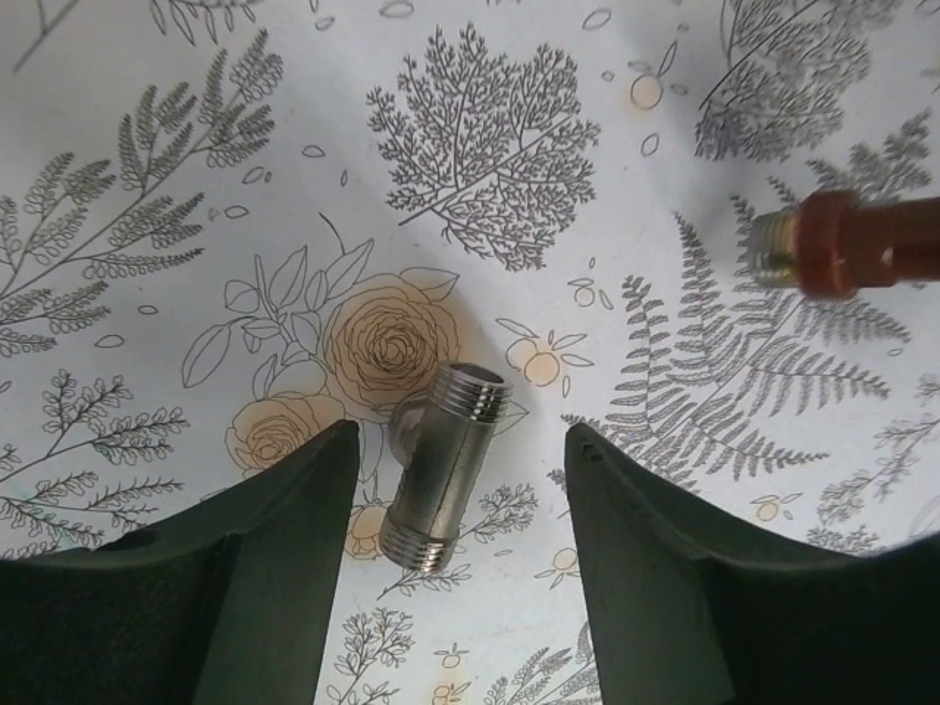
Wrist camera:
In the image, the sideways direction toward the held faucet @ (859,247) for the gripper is right.
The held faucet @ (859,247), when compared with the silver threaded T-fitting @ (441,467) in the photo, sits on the right.
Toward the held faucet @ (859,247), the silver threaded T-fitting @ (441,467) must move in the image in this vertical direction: up.
